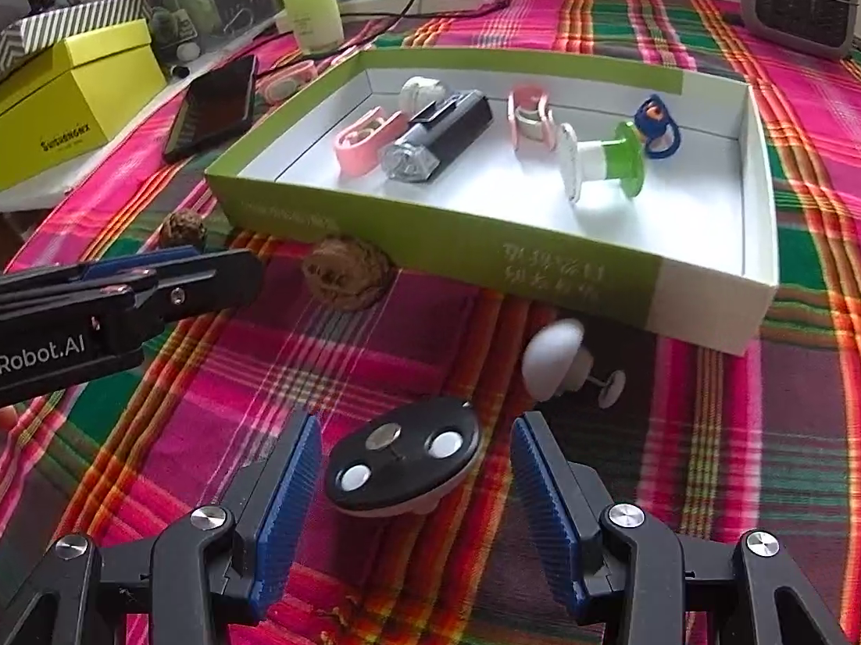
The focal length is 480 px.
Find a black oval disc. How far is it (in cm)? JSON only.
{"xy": [404, 464], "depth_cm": 11.9}
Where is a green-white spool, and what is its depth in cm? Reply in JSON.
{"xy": [603, 159], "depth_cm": 17.8}
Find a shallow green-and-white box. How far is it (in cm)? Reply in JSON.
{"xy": [455, 241], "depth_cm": 16.4}
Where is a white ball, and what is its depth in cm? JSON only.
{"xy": [554, 362], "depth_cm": 12.9}
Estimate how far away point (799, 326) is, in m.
0.134
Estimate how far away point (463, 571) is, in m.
0.115
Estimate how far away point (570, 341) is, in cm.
12.9
